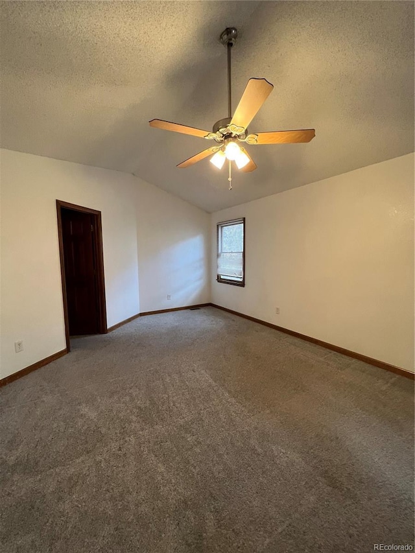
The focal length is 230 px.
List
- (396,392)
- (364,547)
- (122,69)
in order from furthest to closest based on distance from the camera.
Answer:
(396,392), (122,69), (364,547)

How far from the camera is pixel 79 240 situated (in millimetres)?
3793

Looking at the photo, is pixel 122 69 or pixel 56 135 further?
pixel 56 135

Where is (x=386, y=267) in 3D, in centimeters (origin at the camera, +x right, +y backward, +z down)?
(199, -258, -10)

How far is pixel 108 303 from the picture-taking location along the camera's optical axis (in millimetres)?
3965

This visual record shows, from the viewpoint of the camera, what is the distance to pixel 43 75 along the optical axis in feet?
5.94

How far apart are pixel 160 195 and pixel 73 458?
4509 mm

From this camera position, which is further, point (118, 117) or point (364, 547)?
point (118, 117)

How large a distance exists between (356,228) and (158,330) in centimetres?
329

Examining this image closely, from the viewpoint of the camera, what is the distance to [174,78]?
82.1 inches

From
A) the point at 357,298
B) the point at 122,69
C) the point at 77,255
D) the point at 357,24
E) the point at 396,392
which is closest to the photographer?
the point at 357,24

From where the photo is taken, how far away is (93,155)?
3141 millimetres

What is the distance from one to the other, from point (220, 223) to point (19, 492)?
479cm

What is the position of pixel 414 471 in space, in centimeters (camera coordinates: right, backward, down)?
(128, -143, 121)

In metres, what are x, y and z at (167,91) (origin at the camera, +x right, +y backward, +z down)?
(-0.38, -2.23, -1.78)

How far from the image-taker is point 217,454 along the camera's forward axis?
5.10ft

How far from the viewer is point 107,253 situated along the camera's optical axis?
12.8 feet

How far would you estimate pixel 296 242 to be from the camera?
356cm

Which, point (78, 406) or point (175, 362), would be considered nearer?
point (78, 406)

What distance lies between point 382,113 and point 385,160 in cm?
66

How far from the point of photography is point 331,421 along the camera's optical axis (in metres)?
1.85

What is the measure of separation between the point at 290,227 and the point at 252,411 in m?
2.71

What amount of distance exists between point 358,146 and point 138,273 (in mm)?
4030
